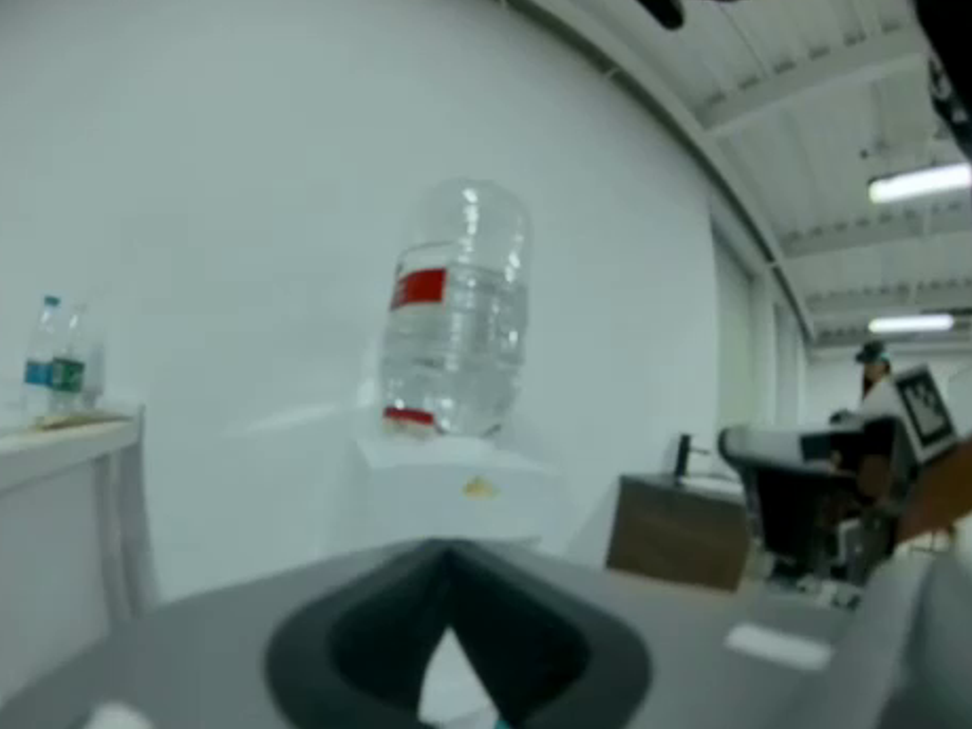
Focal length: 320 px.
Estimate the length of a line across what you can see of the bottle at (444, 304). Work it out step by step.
Real size ≈ 21.4 cm
Edge pixels: (394, 297), (526, 317)
Size in pixels = sqrt((526 - 394)^2 + (317 - 297)^2) = 134 px
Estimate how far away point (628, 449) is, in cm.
103.9
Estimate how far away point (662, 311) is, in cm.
116.2
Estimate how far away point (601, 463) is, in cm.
97.8
